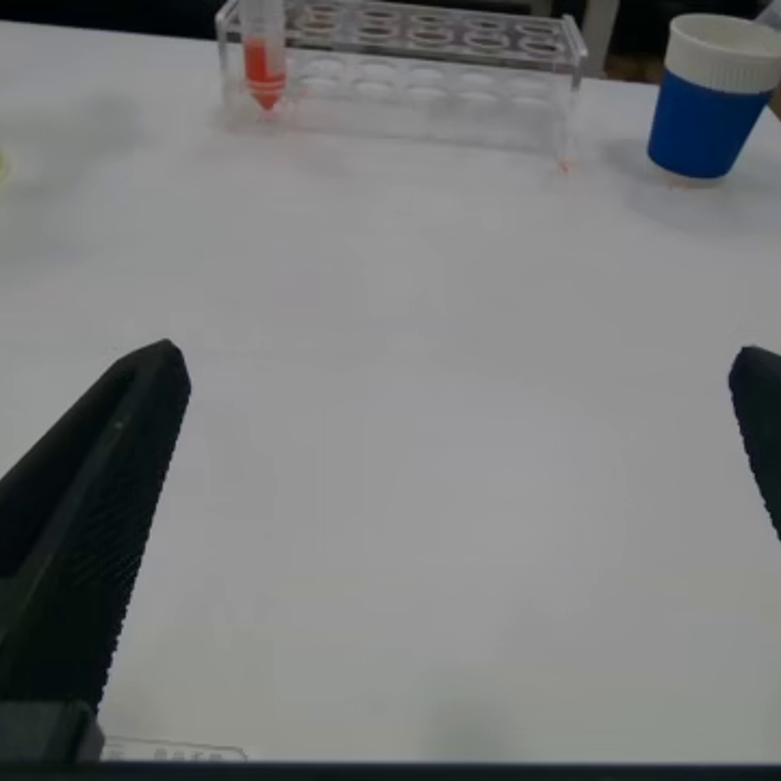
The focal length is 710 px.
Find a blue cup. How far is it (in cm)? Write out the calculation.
Pixel: (727, 57)
Edge pixels: (659, 87), (761, 107)
Span in the image = √((761 − 659)² + (107 − 87)²) = 104 px
Real span ≈ 6.4 cm
Distance = focal length × real span / span in the image = 710 × 6.4 / 104 = 43.7 cm
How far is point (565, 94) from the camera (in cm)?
48.9
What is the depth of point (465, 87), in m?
0.496
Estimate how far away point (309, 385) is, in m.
0.316
